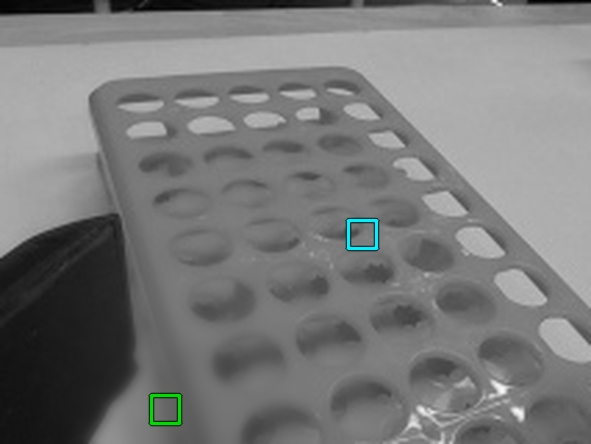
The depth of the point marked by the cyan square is 197 mm.
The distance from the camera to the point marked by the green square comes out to 194 mm.
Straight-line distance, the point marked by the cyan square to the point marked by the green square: 83 mm.
